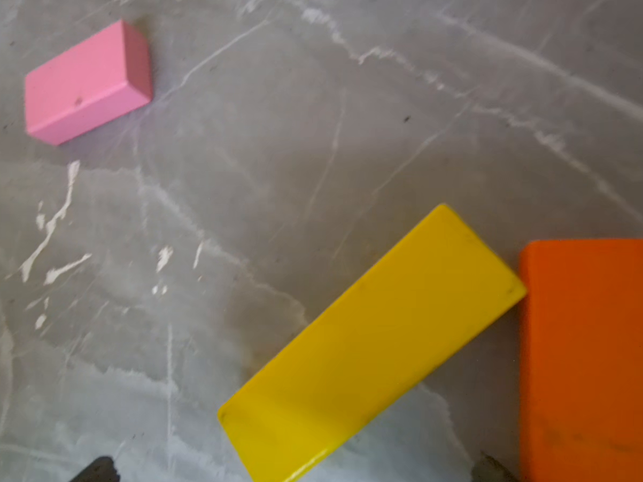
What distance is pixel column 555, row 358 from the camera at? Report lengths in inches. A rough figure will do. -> 3in
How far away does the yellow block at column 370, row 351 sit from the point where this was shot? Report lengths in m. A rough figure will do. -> 0.09m
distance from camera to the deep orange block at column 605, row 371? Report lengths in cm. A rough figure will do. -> 8cm
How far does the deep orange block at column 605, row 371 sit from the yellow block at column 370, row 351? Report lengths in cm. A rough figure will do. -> 5cm
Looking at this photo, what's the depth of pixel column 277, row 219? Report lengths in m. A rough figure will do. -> 0.13m
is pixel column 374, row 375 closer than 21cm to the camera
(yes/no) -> Yes
